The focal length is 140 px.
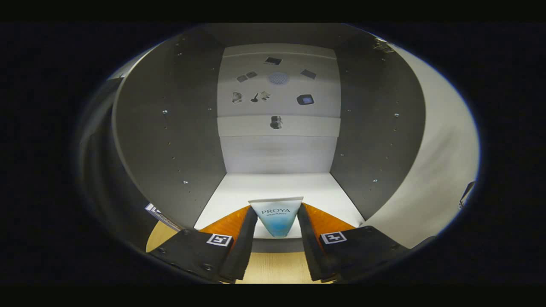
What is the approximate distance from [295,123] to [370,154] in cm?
22.9

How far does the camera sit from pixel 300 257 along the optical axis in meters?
0.330

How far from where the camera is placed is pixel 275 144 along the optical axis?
415 mm

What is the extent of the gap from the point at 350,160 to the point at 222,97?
1.328 feet

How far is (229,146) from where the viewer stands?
0.415 metres

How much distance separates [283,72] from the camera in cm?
32.0

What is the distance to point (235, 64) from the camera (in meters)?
0.305

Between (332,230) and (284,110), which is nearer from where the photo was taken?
(332,230)

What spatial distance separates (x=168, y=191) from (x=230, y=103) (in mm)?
309

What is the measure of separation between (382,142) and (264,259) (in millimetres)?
466

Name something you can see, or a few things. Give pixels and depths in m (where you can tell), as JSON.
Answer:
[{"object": "tube", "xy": [277, 216]}, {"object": "open cabinet", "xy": [170, 140]}, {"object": "pale back panel", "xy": [277, 149], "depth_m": 0.423}, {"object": "cabinet floor", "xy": [273, 185]}]

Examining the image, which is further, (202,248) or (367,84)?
(367,84)

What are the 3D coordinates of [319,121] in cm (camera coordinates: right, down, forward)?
(12.6, -12.5, 38.1)

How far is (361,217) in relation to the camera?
24.0 cm

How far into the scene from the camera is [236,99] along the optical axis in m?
0.354

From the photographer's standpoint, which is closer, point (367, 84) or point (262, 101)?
point (367, 84)

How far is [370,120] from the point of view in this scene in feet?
0.732

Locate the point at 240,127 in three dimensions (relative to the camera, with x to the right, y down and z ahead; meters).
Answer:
(-0.102, -0.106, 0.388)
